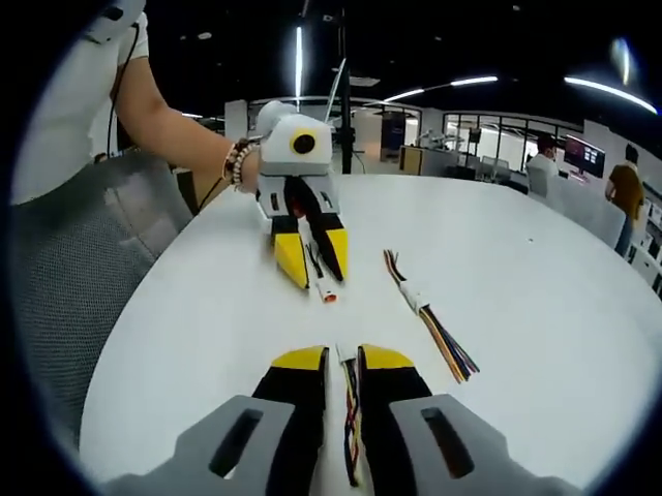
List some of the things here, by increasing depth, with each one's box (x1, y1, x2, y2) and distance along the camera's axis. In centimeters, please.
beaded bracelet: [232, 144, 258, 188], 24.8 cm
beaded bracelet: [222, 138, 249, 179], 24.8 cm

